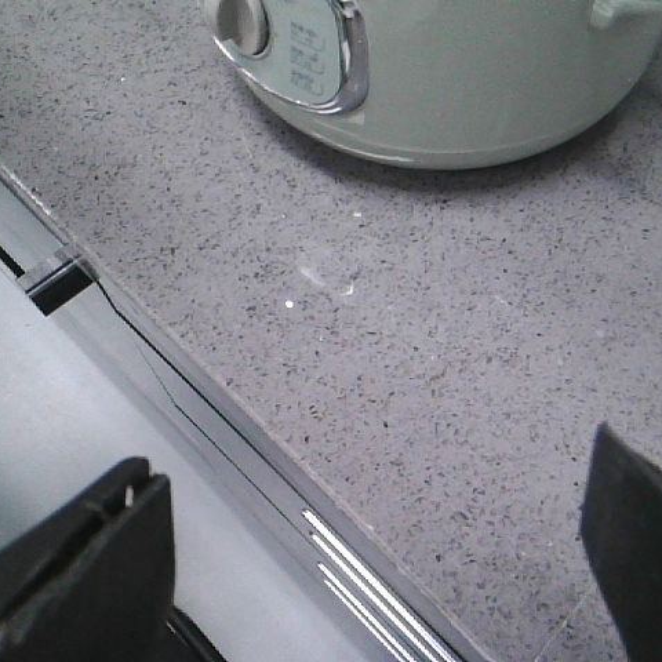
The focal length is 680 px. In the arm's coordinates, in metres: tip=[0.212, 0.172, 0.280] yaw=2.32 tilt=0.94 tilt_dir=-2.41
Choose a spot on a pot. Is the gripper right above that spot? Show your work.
Pot: pixel (477, 71)
Where the gripper would land: (373, 643)
Error right in the picture ≈ 0.048 m
Error up in the picture ≈ 0.205 m
Picture right, in the arm's axes = (cos(yaw), sin(yaw)) = (cos(2.32), sin(2.32)) = (-0.681, 0.732)
Picture up, in the arm's axes = (-sin(yaw), cos(yaw)) = (-0.732, -0.681)
Move = error right · picture right + error up · picture up = 0.048 · (-0.681, 0.732) + 0.205 · (-0.732, -0.681) = (-0.183, -0.104) m
Goal = tip + move = (0.212, 0.172) + (-0.183, -0.104) = (0.029, 0.068) m
Length of the move = √((-0.183)² + (-0.104)²) = 0.210 m
Lined up (within 0.02 m)? 0.210 ≥ 0.02, so no
